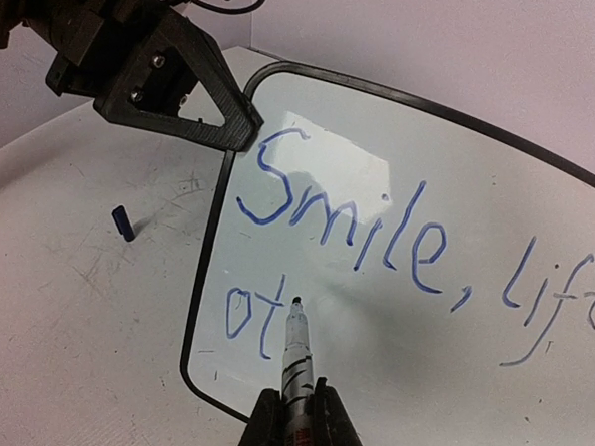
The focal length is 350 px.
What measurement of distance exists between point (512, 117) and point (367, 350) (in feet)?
1.577

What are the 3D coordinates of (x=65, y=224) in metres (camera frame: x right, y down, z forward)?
(-0.259, 0.000, 0.326)

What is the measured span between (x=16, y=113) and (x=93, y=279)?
15.64 inches

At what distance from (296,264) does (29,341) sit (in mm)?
261

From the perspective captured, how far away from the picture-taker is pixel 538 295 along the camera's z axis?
13.5 centimetres

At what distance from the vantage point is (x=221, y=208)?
0.179 meters

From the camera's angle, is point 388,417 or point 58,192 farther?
point 58,192

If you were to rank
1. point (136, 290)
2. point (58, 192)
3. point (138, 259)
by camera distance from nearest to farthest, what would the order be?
point (136, 290) < point (138, 259) < point (58, 192)

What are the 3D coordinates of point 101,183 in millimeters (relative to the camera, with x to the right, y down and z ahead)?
(-239, -49, 375)

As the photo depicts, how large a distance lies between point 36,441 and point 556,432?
362mm

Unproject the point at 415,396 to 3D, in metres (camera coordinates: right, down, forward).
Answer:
(0.064, 0.094, 0.164)

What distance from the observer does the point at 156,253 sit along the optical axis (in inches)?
12.35

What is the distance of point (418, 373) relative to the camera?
0.161 metres

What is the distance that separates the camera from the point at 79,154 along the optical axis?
41.3 centimetres

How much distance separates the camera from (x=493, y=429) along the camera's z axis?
0.152 m

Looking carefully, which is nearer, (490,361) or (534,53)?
(490,361)

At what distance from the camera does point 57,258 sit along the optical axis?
11.64 inches

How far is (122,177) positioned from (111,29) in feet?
0.937

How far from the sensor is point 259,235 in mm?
175

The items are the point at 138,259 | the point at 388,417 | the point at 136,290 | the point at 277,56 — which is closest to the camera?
the point at 388,417

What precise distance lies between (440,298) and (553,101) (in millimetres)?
452

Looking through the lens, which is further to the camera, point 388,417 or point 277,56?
point 277,56

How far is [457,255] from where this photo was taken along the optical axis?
14.6cm
